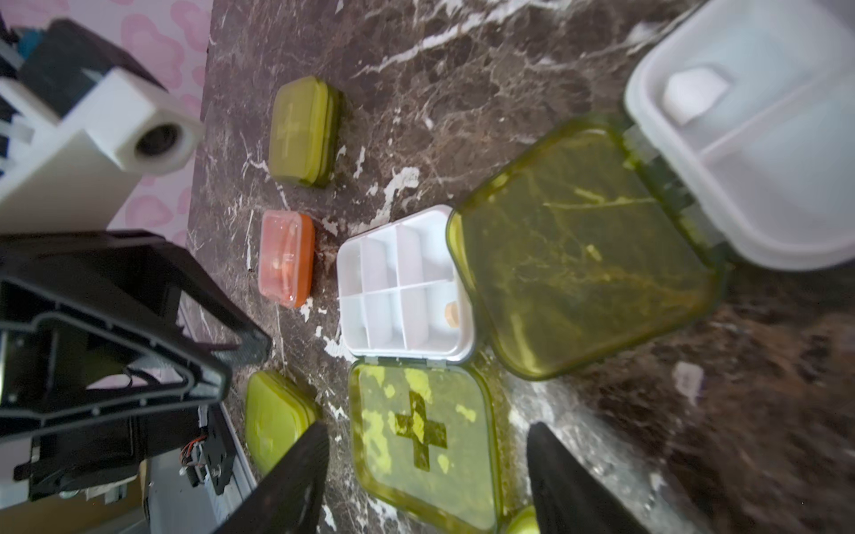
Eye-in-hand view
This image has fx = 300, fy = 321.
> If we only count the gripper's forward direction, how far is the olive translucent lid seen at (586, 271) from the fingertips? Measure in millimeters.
36 millimeters more.
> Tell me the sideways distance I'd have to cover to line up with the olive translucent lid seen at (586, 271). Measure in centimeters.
5.9 centimeters right, roughly.
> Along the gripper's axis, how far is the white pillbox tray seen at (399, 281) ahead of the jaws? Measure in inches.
2.6 inches ahead.
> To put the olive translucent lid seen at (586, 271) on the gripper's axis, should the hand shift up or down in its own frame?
You'd move up.
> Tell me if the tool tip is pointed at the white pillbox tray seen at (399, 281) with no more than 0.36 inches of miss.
No.
